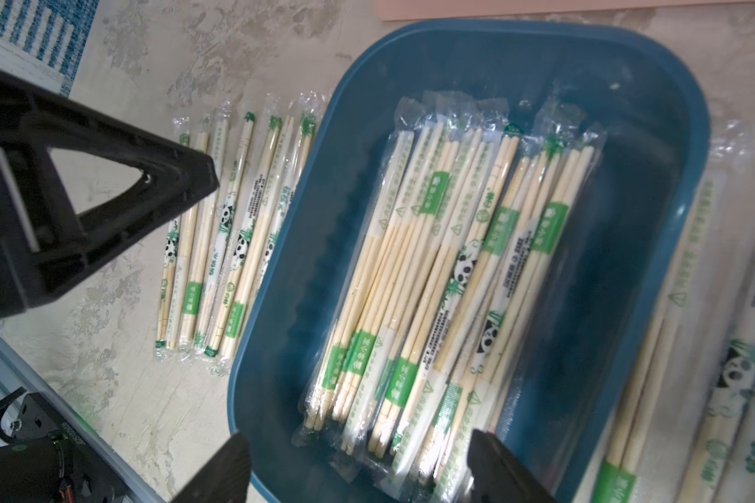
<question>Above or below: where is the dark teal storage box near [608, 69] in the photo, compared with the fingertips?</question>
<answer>above</answer>
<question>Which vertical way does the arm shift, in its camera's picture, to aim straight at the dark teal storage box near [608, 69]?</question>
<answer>up</answer>
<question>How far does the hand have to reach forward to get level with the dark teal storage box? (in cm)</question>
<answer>10.0 cm</answer>
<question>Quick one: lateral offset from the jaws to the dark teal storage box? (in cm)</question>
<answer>right: 10.7 cm</answer>
